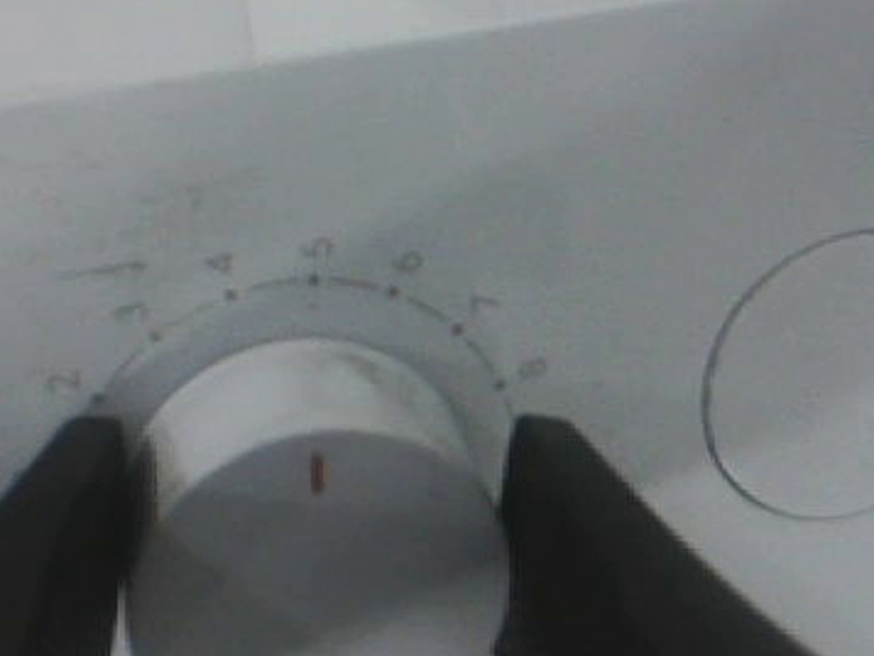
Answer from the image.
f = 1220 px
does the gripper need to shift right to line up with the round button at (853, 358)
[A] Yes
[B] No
A
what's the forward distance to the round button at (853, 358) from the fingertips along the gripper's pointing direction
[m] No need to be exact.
0.01 m.
